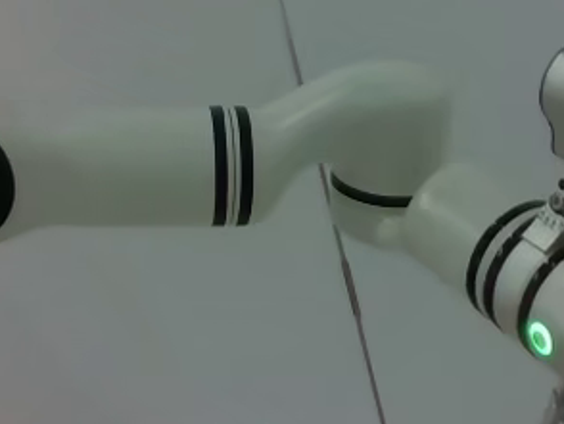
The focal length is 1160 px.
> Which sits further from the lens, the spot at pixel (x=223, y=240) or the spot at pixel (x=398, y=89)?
The spot at pixel (x=223, y=240).
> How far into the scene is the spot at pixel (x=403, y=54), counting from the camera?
0.919m.
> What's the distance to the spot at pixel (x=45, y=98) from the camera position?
0.875m.
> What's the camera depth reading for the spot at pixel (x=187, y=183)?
0.566m.
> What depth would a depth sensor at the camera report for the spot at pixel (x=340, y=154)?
0.611m.
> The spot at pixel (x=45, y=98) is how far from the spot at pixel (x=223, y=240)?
0.170m.
